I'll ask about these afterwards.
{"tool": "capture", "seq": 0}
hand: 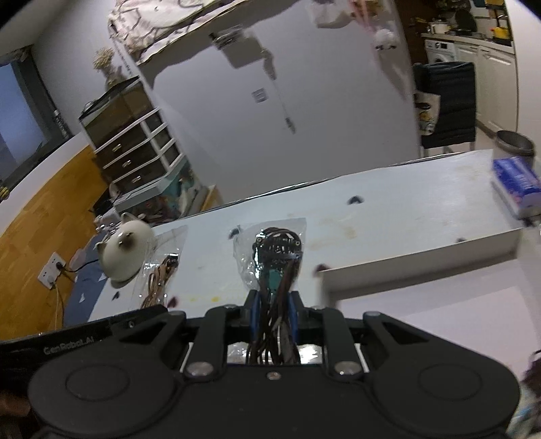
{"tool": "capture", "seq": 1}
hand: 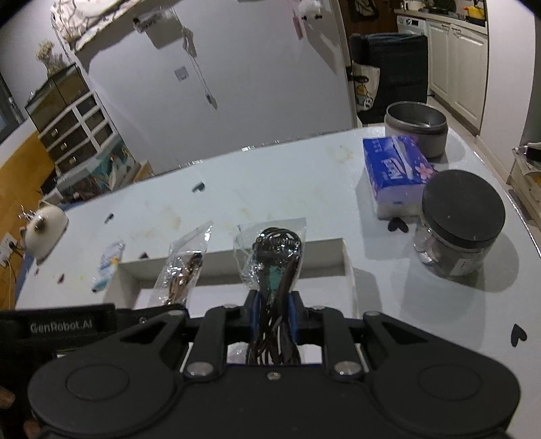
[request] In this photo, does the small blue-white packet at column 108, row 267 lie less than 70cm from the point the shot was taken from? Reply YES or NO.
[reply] YES.
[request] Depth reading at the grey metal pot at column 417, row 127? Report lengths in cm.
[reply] 31.8
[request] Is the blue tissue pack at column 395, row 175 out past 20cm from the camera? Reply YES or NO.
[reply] YES.
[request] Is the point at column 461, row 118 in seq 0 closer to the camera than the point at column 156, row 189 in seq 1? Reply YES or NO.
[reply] NO.
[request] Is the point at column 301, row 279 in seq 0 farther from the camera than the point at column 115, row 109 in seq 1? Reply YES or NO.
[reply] NO.
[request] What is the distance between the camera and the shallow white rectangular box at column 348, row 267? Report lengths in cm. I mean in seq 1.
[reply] 23.9
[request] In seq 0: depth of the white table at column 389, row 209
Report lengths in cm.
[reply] 43.1
